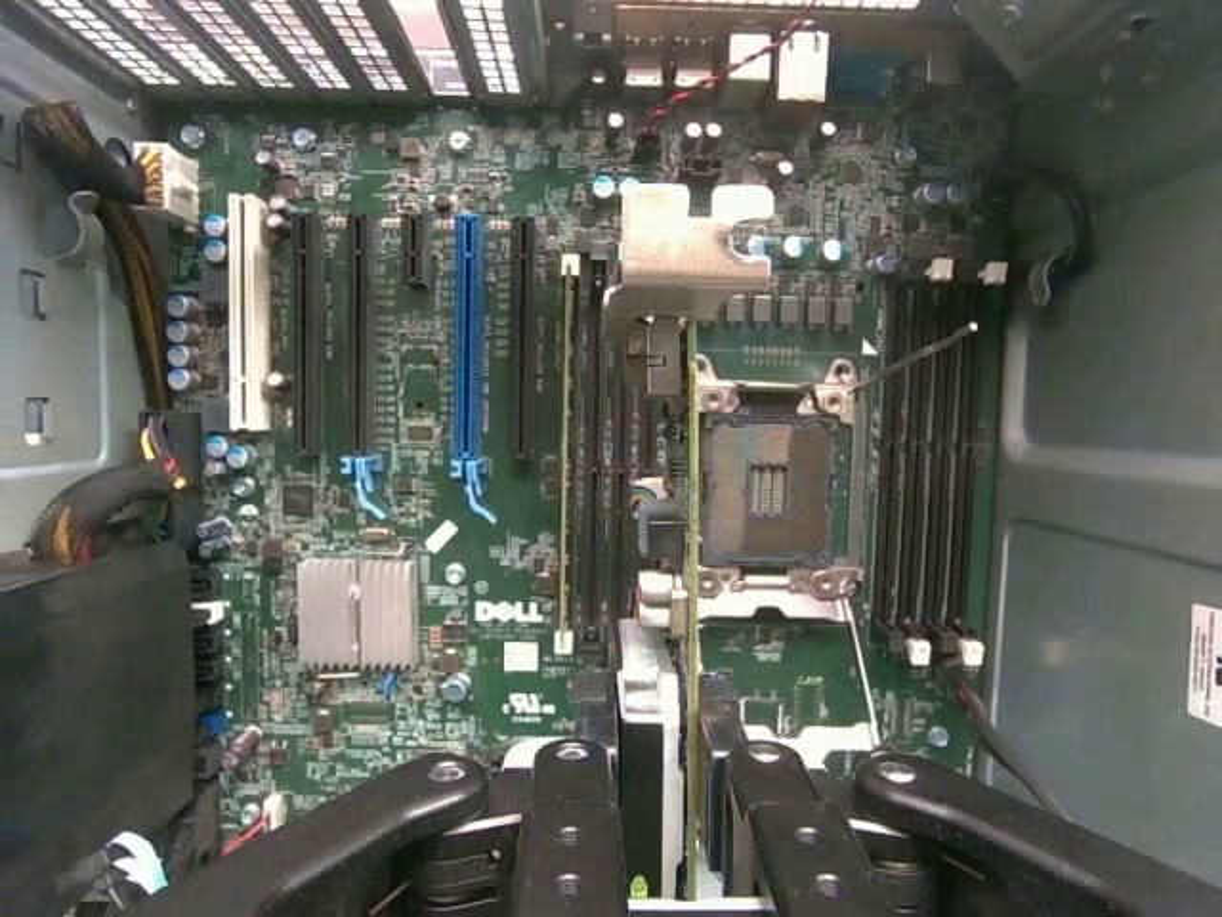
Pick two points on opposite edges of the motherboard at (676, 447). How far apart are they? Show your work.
Real span ≈ 30.5 cm
Edge pixels: (206, 467), (992, 435)
Span in pixels = √((992 − 206)² + (467 − 435)²) = 787 px
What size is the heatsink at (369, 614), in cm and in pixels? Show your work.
Real span ≈ 4.5 cm
Edge pixels: (298, 614), (417, 614)
Span in pixels = 417 − 298 = 119 px
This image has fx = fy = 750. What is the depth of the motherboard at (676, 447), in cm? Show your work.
Depth = focal length × real span / span in pixels = 750 × 30.5 / 787 = 29.1 cm
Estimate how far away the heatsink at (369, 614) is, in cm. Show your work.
Depth = focal length × real span / span in pixels = 750 × 4.5 / 119 = 28.4 cm
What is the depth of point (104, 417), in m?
0.262
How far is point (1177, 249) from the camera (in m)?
0.215
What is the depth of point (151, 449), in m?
0.257
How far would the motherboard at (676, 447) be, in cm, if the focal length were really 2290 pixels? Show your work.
Depth = focal length × real span / span in pixels = 2290 × 30.5 / 787 = 88.7 cm
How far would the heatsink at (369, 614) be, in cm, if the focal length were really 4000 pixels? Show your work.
Depth = focal length × real span / span in pixels = 4000 × 4.5 / 119 = 151.3 cm
